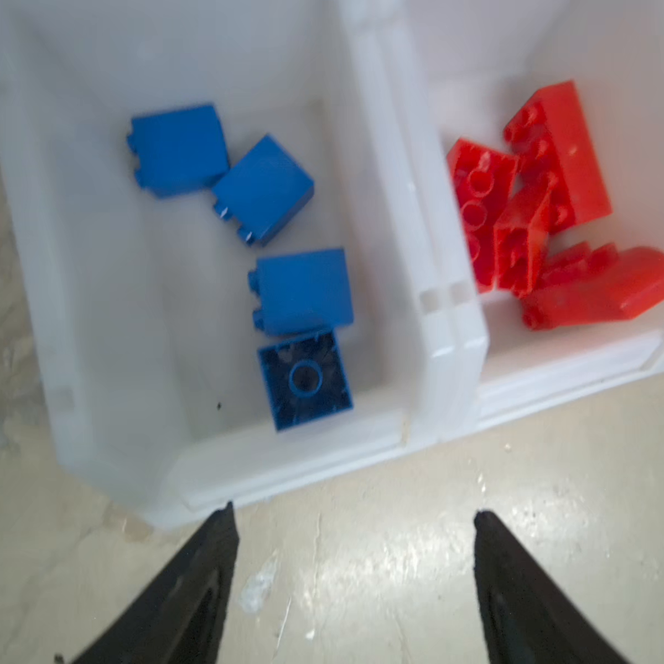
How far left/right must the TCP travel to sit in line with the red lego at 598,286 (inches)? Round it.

4 in to the right.

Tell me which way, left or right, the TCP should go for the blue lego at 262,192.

Left!

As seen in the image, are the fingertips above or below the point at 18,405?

In the image, the fingertips are below the point at 18,405.

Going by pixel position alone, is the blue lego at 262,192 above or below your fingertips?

In the image, the blue lego at 262,192 is above the fingertips.

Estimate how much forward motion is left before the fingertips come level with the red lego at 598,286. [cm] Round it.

Around 7 cm forward.

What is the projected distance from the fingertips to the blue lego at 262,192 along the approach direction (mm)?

117 mm more.

